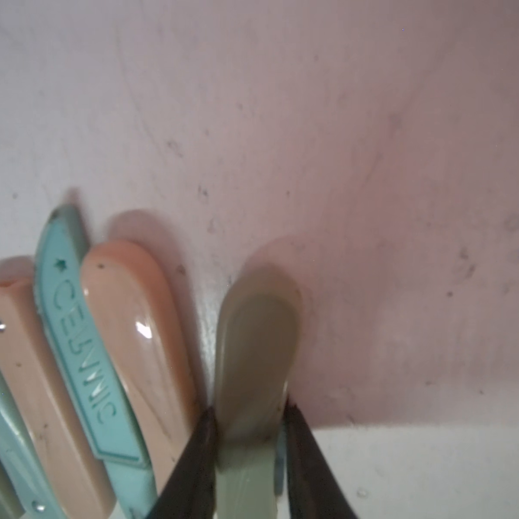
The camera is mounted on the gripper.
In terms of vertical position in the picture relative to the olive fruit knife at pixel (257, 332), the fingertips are further down.
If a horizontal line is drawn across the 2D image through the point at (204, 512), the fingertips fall above it.
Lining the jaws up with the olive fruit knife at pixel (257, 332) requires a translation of 0.1 cm left and 3.9 cm up.
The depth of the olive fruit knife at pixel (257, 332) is 7.4 cm.
